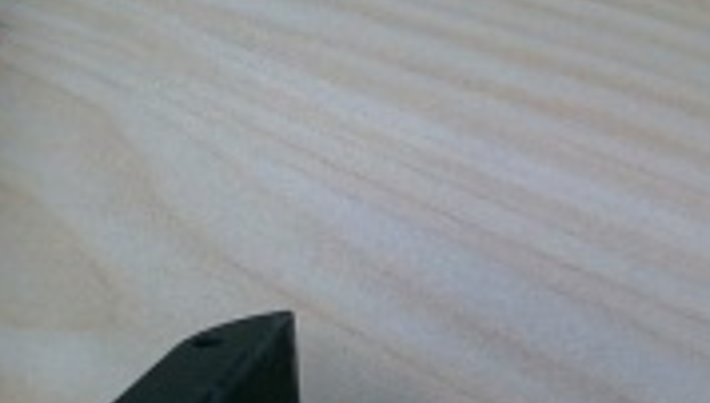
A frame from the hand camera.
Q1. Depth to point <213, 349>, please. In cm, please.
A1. 8cm.

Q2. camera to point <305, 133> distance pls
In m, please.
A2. 0.13m.

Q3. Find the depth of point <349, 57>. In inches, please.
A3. 6in.

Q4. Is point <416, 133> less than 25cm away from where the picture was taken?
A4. Yes.

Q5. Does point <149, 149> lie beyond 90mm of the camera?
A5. Yes.

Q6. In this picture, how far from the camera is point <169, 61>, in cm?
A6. 15cm.

